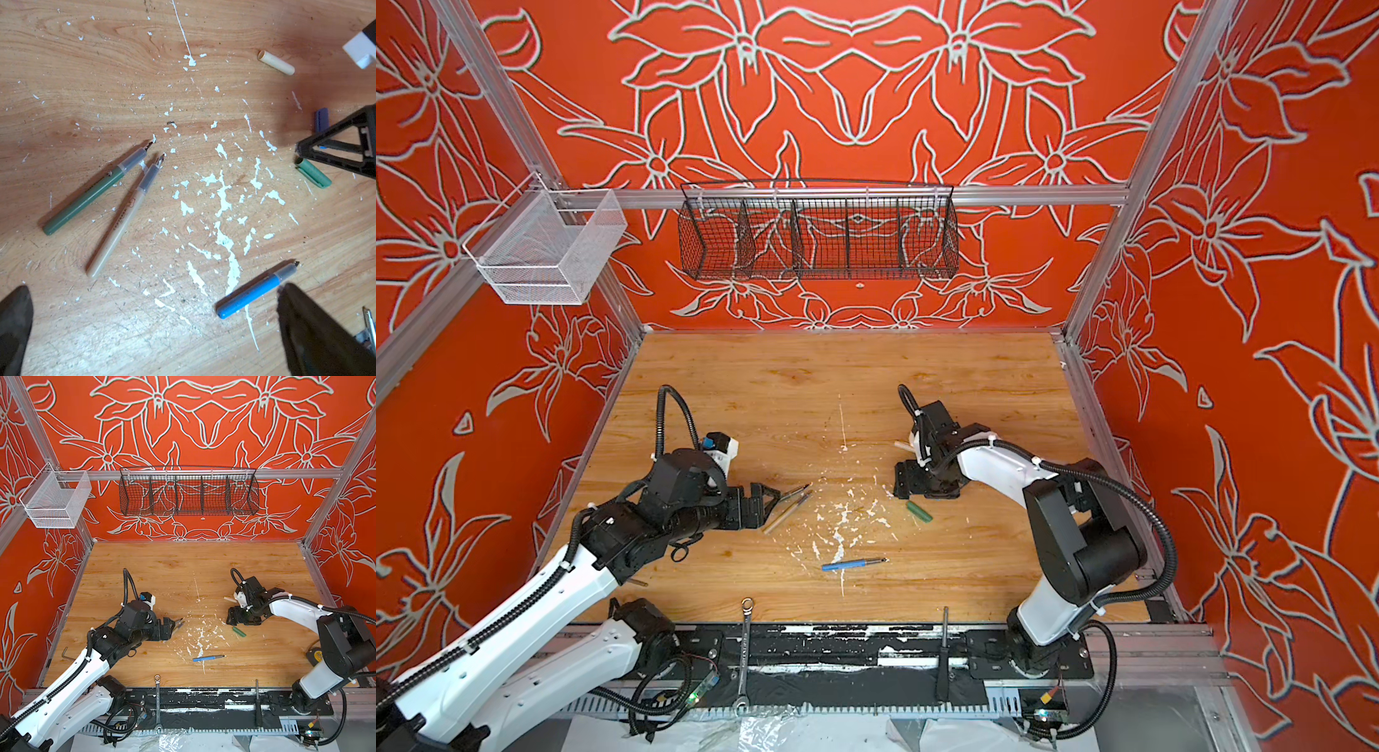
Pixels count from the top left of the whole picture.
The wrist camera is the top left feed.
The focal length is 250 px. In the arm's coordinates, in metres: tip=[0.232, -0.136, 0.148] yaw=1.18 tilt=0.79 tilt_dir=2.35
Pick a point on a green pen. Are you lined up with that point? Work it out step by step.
Green pen: pixel (90, 193)
Spot straight below the gripper: (92, 257)
Error right in the image ≈ -0.005 m
Error up in the image ≈ 0.051 m
Image right, in the arm's axes = (cos(yaw), sin(yaw)) = (cos(1.18), sin(1.18)) = (0.381, 0.925)
Image up, in the arm's axes = (-sin(yaw), cos(yaw)) = (-0.925, 0.381)
Move = error right × image right + error up × image up = -0.005 × (0.381, 0.925) + 0.051 × (-0.925, 0.381) = (-0.049, 0.015) m
Target = tip + move = (0.232, -0.136) + (-0.049, 0.015) = (0.183, -0.121) m
Distance to move = √((-0.049)² + 0.015²) = 0.051 m
Lined up (within 0.02 m)? 0.051 ≥ 0.02, so no
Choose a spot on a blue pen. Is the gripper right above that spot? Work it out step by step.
Blue pen: pixel (252, 293)
Spot straight below the gripper: (92, 257)
Error right in the image ≈ 0.165 m
Error up in the image ≈ -0.040 m
Image right, in the arm's axes = (cos(yaw), sin(yaw)) = (cos(1.18), sin(1.18)) = (0.381, 0.925)
Image up, in the arm's axes = (-sin(yaw), cos(yaw)) = (-0.925, 0.381)
Move = error right × image right + error up × image up = 0.165 × (0.381, 0.925) + (-0.040) × (-0.925, 0.381) = (0.100, 0.137) m
Target = tip + move = (0.232, -0.136) + (0.100, 0.137) = (0.332, 0.001) m
Distance to move = √(0.100² + 0.137²) = 0.170 m
Lined up (within 0.02 m)? 0.170 ≥ 0.02, so no
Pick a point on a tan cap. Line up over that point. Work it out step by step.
Tan cap: pixel (277, 63)
Spot straight below the gripper: (92, 257)
Error right in the image ≈ 0.238 m
Error up in the image ≈ 0.225 m
Image right, in the arm's axes = (cos(yaw), sin(yaw)) = (cos(1.18), sin(1.18)) = (0.381, 0.925)
Image up, in the arm's axes = (-sin(yaw), cos(yaw)) = (-0.925, 0.381)
Move = error right × image right + error up × image up = 0.238 × (0.381, 0.925) + 0.225 × (-0.925, 0.381) = (-0.117, 0.306) m
Target = tip + move = (0.232, -0.136) + (-0.117, 0.306) = (0.115, 0.170) m
Distance to move = √((-0.117)² + 0.306²) = 0.328 m
Lined up already (within 0.02 m)? 0.328 ≥ 0.02, so no
